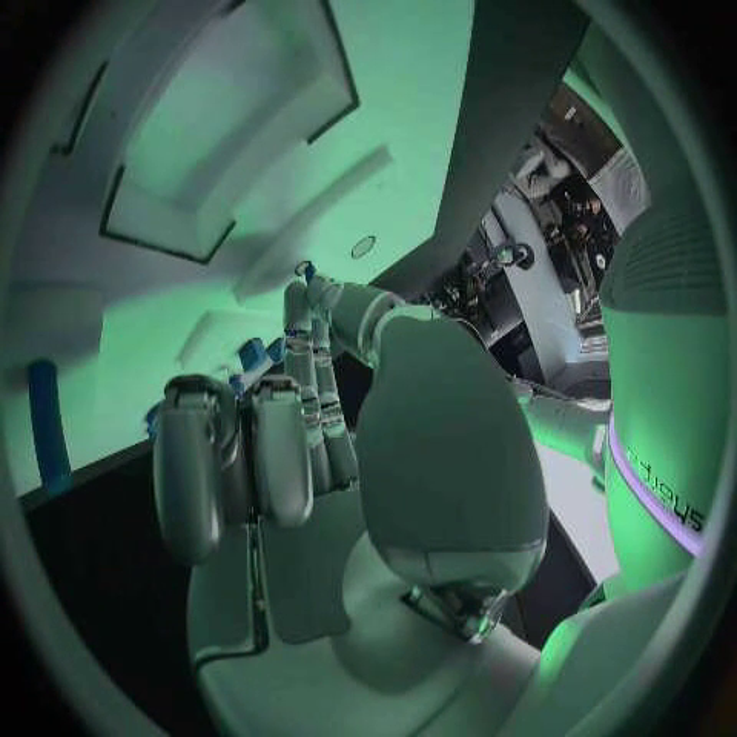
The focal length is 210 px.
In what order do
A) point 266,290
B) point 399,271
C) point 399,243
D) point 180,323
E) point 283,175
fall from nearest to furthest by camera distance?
1. point 283,175
2. point 180,323
3. point 266,290
4. point 399,243
5. point 399,271

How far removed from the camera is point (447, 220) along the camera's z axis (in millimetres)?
217

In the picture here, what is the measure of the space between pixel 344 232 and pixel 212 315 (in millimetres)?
95

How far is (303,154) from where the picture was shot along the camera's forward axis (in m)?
0.063

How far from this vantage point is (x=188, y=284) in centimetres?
7.7

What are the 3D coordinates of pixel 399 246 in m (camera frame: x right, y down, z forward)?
(0.038, -0.102, 0.204)

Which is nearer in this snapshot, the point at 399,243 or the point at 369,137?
the point at 369,137

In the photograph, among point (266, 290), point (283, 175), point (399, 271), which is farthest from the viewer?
point (399, 271)

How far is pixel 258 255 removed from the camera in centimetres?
9.7

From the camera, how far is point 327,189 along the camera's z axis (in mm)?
87

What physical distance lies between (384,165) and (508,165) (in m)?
0.189

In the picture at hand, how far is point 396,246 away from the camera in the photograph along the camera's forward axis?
200 millimetres

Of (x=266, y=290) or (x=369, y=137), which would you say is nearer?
(x=369, y=137)

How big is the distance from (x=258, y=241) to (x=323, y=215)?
0.115 ft

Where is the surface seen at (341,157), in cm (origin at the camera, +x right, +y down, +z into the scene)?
(-1.0, -7.5, 7.5)

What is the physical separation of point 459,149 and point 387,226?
0.246 ft

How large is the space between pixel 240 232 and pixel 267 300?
0.206ft

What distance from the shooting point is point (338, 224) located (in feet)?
0.367

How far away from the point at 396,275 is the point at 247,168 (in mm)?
279

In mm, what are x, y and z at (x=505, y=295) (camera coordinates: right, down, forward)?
(1039, -416, 1275)

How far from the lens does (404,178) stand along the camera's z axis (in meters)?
0.112

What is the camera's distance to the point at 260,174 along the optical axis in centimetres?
4.8

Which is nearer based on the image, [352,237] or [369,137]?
[369,137]
